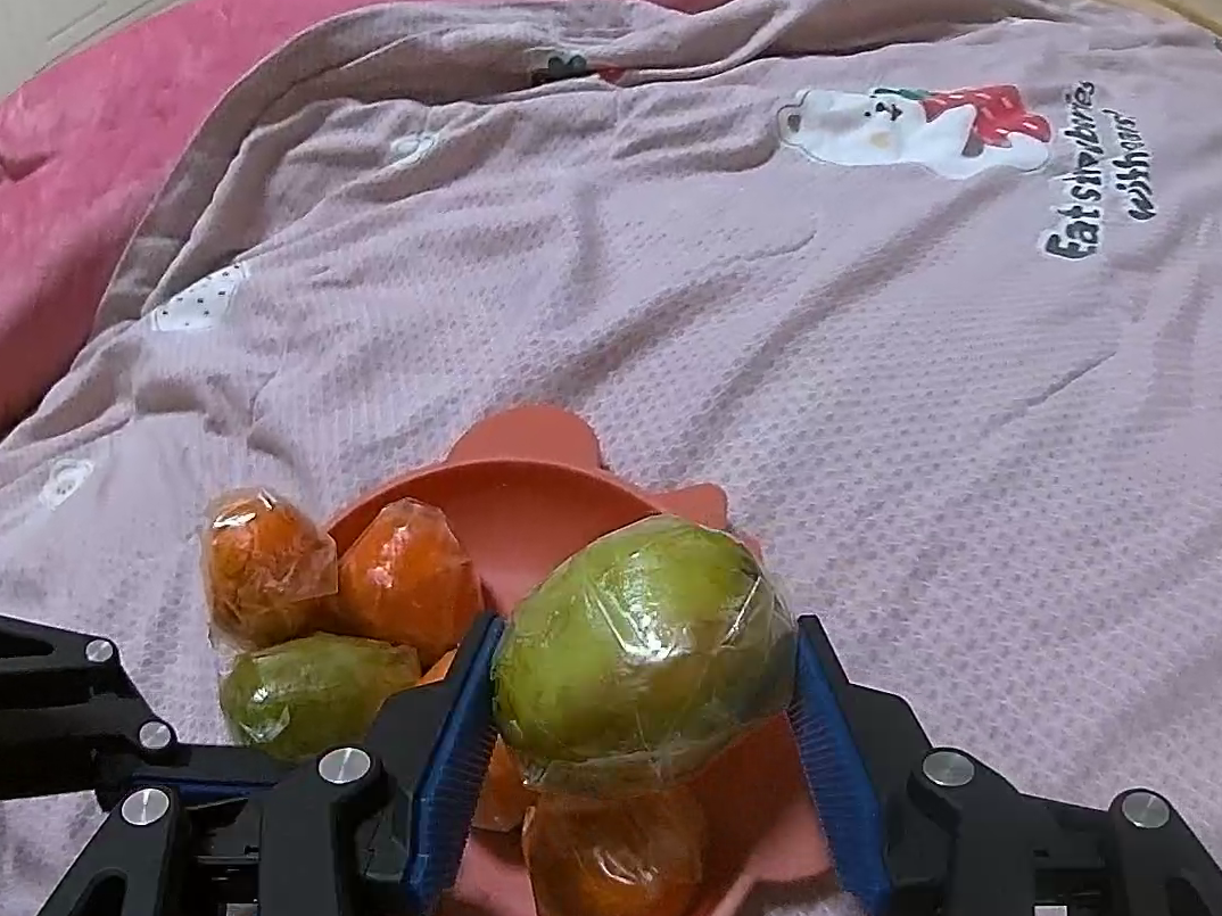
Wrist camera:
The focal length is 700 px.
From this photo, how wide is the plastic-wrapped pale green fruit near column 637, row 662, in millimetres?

Roughly 47 mm.

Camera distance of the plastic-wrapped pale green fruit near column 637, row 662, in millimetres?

That's 92 mm.

